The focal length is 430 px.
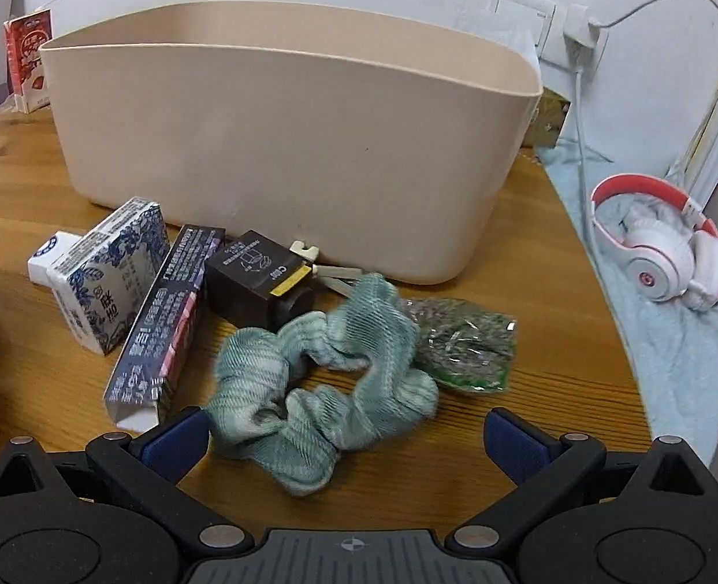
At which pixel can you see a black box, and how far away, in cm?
(261, 281), 18.1 cm

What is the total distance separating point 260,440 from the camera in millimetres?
143

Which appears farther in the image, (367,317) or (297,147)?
(297,147)

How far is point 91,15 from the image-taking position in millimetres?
499

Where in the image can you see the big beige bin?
(287, 136)

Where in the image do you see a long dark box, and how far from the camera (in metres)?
(163, 333), 0.163 metres

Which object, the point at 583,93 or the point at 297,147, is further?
the point at 583,93

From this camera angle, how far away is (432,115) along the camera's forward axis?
6.25 inches

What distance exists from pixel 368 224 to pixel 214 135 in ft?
0.282

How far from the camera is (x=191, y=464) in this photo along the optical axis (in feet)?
0.360

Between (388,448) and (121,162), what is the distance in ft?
0.687

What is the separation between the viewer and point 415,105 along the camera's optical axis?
157 millimetres

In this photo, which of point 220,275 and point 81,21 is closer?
point 220,275

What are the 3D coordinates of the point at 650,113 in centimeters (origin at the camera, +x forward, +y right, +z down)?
(50.8, 44.7, -27.9)

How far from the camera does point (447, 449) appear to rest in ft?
0.554

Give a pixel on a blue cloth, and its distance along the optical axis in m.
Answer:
[662, 344], 0.376 m

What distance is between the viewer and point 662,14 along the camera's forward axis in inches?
15.73

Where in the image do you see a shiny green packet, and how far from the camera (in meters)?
(463, 347), 0.172 meters

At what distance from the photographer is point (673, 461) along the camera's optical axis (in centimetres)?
7.0

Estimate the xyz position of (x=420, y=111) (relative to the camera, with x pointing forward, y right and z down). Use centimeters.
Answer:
(15.8, 2.4, -7.1)

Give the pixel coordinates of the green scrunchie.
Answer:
(324, 368)

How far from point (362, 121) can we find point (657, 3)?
23.14 inches

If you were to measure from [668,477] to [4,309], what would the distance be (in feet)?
0.965
